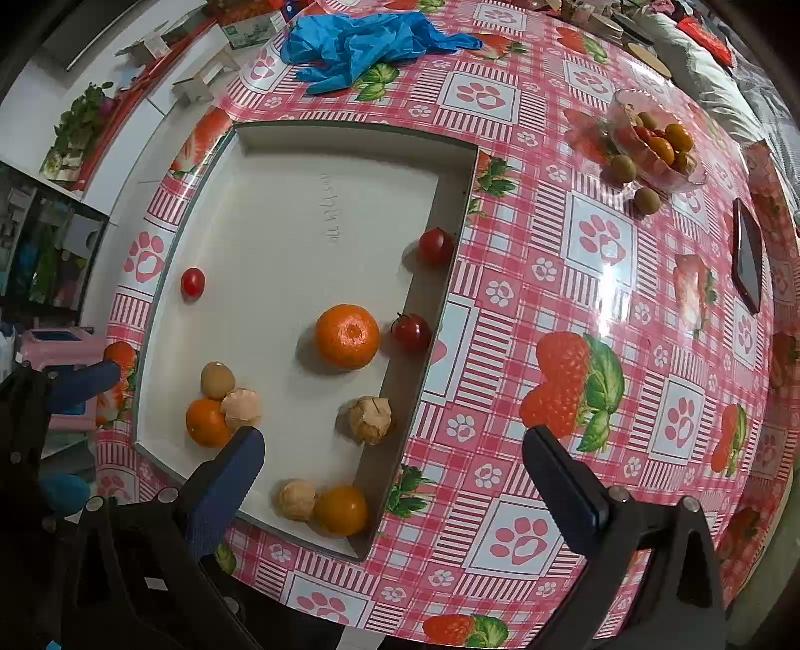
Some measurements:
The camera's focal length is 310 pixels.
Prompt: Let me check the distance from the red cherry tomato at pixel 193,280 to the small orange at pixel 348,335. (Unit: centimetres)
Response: 14.2

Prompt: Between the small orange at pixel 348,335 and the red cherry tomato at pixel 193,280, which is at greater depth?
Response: red cherry tomato

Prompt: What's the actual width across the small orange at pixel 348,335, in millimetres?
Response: 38

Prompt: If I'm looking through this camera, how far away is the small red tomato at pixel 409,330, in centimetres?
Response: 18.4

